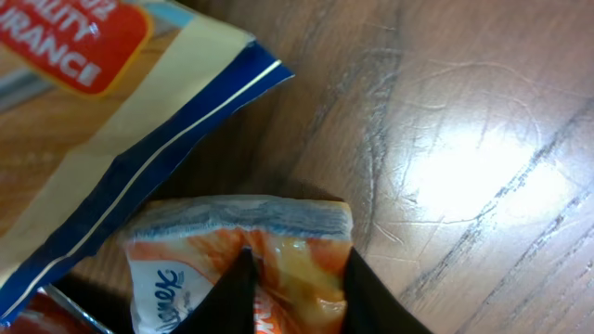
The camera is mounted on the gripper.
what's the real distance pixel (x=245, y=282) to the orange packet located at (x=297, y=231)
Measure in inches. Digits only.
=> 0.7
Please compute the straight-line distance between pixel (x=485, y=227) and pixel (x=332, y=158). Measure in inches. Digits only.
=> 2.2
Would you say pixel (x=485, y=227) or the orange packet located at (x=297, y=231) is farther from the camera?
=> pixel (x=485, y=227)
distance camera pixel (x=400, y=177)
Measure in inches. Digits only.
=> 3.9
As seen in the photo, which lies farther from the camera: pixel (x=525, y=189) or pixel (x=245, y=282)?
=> pixel (x=525, y=189)
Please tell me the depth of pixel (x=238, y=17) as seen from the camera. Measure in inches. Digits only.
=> 3.5
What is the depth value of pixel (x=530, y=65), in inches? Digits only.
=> 3.3
